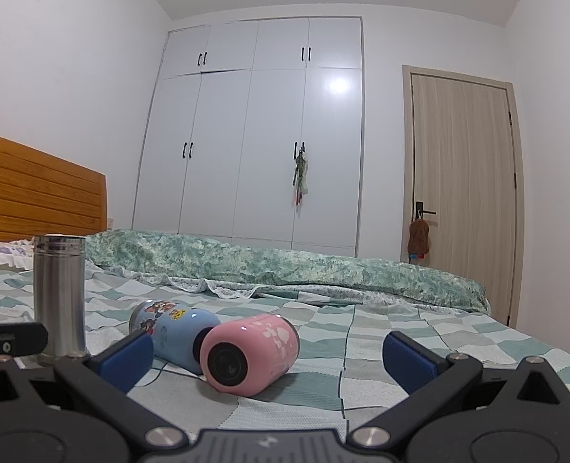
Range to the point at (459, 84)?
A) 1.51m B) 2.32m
B
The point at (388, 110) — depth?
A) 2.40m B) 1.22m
A
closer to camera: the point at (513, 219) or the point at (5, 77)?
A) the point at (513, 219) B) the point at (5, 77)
B
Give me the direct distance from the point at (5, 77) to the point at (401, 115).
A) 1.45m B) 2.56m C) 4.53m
B
